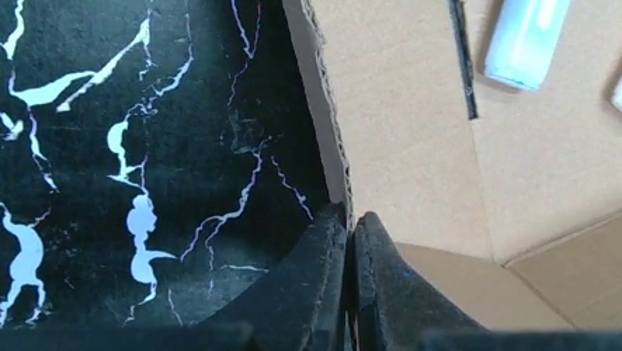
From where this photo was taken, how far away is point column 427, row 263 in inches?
Roughly 8.2 in.

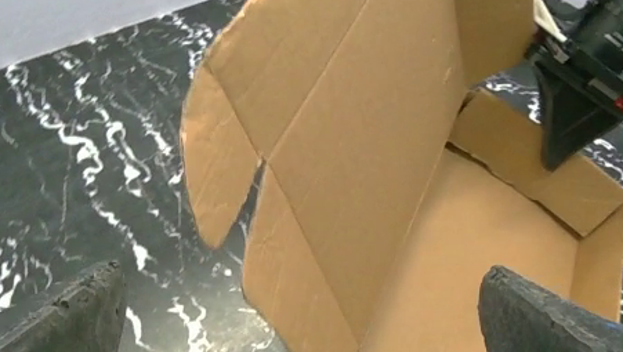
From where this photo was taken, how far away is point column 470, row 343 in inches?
Roughly 18.5 in.

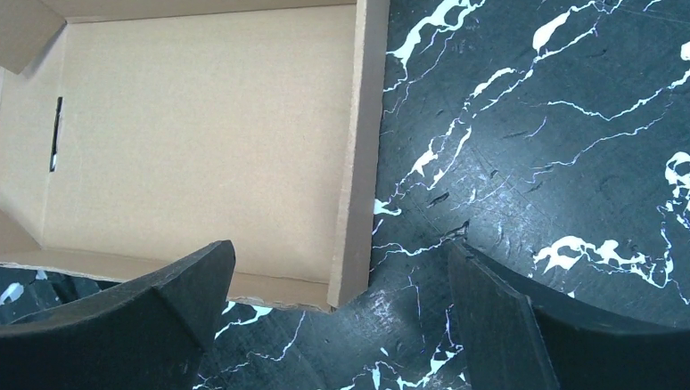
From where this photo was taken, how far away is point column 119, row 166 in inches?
Roughly 11.4 in.

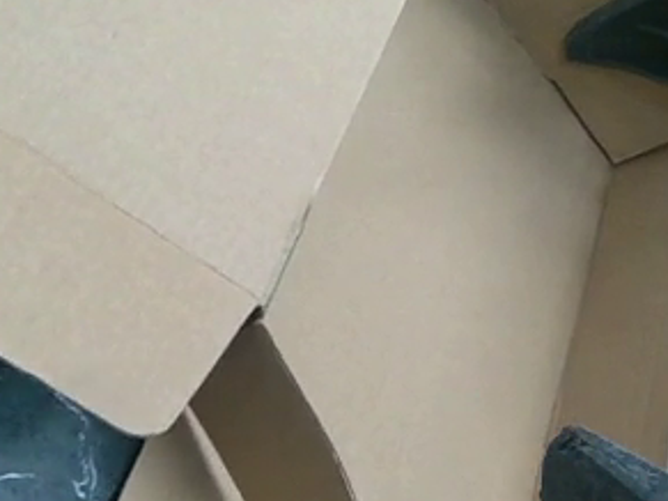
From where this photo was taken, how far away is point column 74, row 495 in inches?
Roughly 10.6 in.

